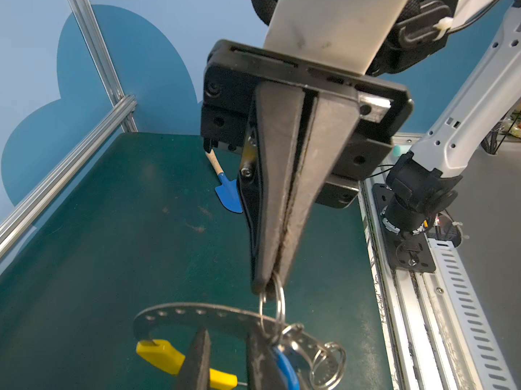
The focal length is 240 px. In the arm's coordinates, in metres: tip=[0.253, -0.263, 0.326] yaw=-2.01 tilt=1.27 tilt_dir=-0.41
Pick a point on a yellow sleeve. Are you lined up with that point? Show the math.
Yellow sleeve: at (170, 360)
Going straight down, the gripper lands at: (228, 325)
Error right in the picture: about -0.027 m
Error up in the picture: about -0.007 m
Picture right, in the arm's axes = (cos(yaw), sin(yaw)) = (cos(-2.01), sin(-2.01)) = (-0.425, -0.905)
Picture up, in the arm's axes = (-sin(yaw), cos(yaw)) = (0.905, -0.425)
Move = error right * picture right + error up * picture up = -0.027 * (-0.425, -0.905) + (-0.007) * (0.905, -0.425) = (0.005, 0.027) m
New position = tip + move = (0.253, -0.263) + (0.005, 0.027) = (0.258, -0.236) m
Distance to move = sqrt(0.005^2 + 0.027^2) = 0.027 m
Lined up (within 0.02 m)? 0.027 >= 0.02, so no
